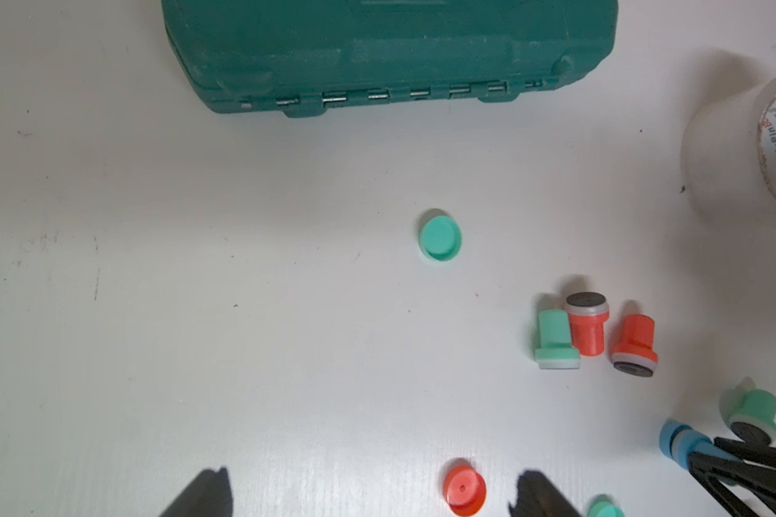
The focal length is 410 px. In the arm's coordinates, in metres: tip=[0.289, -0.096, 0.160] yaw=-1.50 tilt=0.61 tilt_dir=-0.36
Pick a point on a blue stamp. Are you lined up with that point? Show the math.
Blue stamp: pixel (680, 444)
Spot straight below the gripper: (300, 374)
Offset right in the image ≈ 0.259 m
Offset up in the image ≈ -0.053 m
Image right, in the arm's axes = (cos(yaw), sin(yaw)) = (cos(-1.50), sin(-1.50)) = (0.071, -0.997)
Image up, in the arm's axes = (-sin(yaw), cos(yaw)) = (0.997, 0.071)
Move = offset right · image right + offset up · image up = 0.259 · (0.071, -0.997) + (-0.053) · (0.997, 0.071) = (-0.034, -0.262) m
Goal = tip + move = (0.289, -0.096) + (-0.034, -0.262) = (0.255, -0.358) m
Length of the move = √((-0.034)² + (-0.262)²) = 0.264 m
Lined up (within 0.02 m)? 0.264 ≥ 0.02, so no
